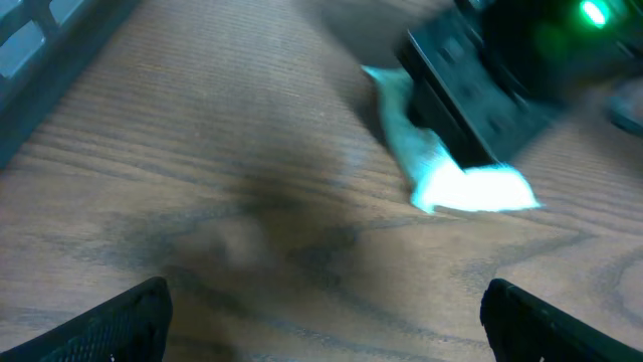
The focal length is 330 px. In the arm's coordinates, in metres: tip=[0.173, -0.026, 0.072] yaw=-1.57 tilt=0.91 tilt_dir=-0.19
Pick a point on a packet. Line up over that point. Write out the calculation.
Packet: pixel (442, 171)
Going straight down, the gripper lands at: (282, 311)
Gap right in the picture ≈ 0.105 m
Gap up in the picture ≈ 0.093 m
Picture right, in the arm's axes = (cos(yaw), sin(yaw)) = (cos(-1.57), sin(-1.57)) = (0.001, -1.000)
Picture up, in the arm's axes = (-sin(yaw), cos(yaw)) = (1.000, 0.001)
Move = gap right × picture right + gap up × picture up = 0.105 × (0.001, -1.000) + 0.093 × (1.000, 0.001) = (0.093, -0.105) m
New position = tip + move = (0.173, -0.026) + (0.093, -0.105) = (0.266, -0.131) m
Length of the move = √(0.093² + (-0.105)²) = 0.140 m
Lined up before the move (within 0.02 m)? 0.140 ≥ 0.02, so no
